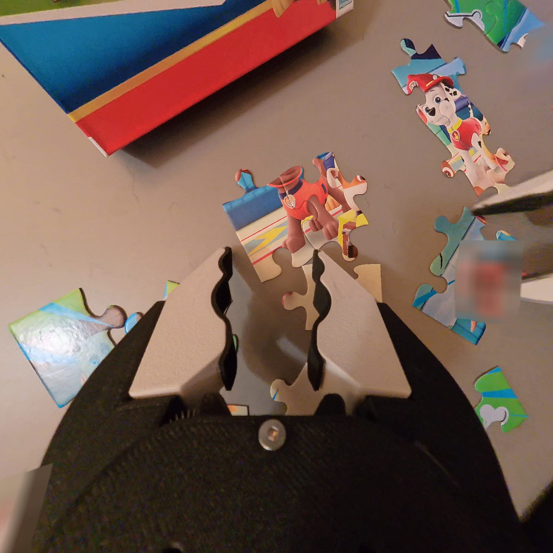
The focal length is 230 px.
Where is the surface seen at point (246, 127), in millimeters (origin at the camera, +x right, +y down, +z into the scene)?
(-21, -103, 160)

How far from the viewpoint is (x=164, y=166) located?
5.98 inches

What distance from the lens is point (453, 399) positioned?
2.39 inches

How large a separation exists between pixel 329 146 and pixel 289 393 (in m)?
0.17

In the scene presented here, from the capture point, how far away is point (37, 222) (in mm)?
141

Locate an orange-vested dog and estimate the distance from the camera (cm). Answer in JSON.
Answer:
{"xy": [299, 215], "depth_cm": 16.2}

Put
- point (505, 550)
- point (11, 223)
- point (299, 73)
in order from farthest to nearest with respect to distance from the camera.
point (299, 73), point (11, 223), point (505, 550)

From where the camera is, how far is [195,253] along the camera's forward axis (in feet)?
0.50

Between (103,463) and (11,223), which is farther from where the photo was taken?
(11,223)

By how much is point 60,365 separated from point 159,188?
0.12m

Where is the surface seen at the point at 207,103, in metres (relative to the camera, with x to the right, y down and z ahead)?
(-0.047, -0.117, 0.157)

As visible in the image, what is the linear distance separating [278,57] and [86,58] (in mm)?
122

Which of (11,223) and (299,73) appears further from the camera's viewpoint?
(299,73)

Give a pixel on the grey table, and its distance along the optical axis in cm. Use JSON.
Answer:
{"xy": [90, 224], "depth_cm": 14.5}

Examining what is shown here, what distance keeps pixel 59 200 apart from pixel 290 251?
14.7 cm

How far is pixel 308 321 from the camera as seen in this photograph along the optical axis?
16.0 cm

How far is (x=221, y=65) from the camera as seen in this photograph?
12.8cm

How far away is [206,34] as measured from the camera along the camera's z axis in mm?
117

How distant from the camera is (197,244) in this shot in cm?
15.3
